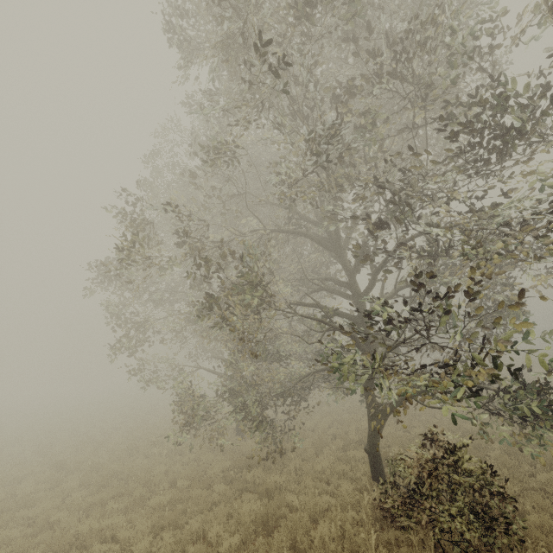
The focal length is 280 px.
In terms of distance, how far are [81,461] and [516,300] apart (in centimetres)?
1941

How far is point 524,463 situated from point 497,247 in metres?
8.83

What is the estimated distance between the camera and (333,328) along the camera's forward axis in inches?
325

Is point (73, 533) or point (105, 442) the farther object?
point (105, 442)

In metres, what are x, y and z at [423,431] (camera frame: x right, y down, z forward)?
(7.10, 7.48, 13.33)

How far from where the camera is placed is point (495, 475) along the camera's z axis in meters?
5.45

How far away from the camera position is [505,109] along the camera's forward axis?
4250 millimetres

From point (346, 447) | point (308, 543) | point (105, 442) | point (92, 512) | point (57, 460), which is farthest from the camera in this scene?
point (105, 442)

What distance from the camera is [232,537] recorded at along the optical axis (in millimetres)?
6676

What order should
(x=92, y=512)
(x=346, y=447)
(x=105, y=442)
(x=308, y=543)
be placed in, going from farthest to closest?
1. (x=105, y=442)
2. (x=346, y=447)
3. (x=92, y=512)
4. (x=308, y=543)

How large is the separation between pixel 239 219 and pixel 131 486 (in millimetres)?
11762

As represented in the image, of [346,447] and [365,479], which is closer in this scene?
[365,479]

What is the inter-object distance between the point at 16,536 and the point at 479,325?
13.2 meters

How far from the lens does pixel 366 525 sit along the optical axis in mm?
6793

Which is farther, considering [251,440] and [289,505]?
[251,440]

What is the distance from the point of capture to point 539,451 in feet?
22.1

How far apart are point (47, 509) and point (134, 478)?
2715 mm

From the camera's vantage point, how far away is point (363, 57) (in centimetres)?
805

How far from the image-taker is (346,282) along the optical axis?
1008 centimetres

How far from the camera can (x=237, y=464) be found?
36.2 ft

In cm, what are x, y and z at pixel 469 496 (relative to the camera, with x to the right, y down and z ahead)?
(363, 413, 520)

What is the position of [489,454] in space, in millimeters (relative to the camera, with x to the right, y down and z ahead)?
(7703, 6422, 10000)
